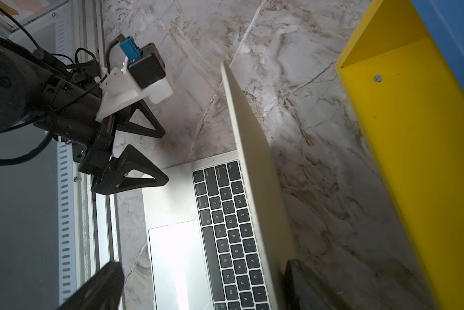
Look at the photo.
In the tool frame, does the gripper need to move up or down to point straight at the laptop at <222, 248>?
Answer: down
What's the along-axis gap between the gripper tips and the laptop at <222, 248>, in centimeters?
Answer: about 13.8 cm
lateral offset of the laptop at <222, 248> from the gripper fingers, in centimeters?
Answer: right by 2.4 cm
